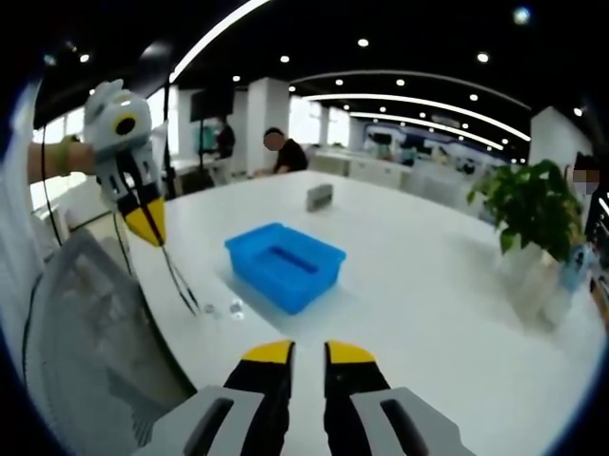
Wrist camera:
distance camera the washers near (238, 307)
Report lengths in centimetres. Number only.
26.7

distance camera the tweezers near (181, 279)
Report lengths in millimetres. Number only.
301

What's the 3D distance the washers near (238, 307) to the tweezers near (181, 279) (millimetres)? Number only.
130

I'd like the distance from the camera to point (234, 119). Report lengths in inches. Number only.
149.4

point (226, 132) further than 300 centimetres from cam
no

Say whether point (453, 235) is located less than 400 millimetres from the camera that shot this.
no

